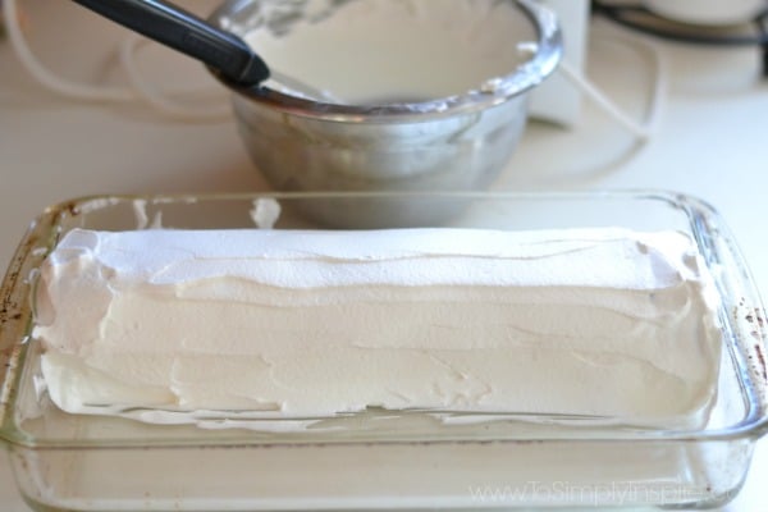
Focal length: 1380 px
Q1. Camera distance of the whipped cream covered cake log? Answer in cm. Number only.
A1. 63.3

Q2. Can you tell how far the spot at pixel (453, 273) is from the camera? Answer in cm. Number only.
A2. 64.5

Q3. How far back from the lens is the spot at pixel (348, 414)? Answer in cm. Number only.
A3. 63.1

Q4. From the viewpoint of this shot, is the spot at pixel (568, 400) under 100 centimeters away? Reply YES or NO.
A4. YES

